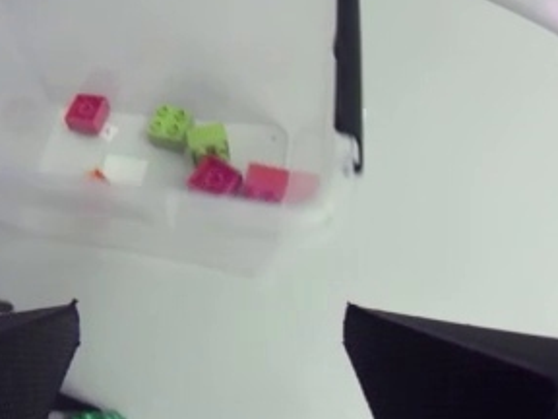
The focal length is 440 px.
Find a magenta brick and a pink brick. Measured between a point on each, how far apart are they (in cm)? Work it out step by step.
Magenta brick: at (216, 177), depth: about 34.7 cm
Pink brick: at (90, 105), depth: about 39.1 cm
Offset across the image: about 13.6 cm
Depth offset = 39.1 - 34.7 = 4.4 cm
Straight-line distance = sqrt(offset across the image^2 + depth offset^2) = sqrt(13.6^2 + 4.4^2) = 14.3 cm
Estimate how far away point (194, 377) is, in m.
0.310
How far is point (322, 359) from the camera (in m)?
0.307
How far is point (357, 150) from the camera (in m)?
0.180
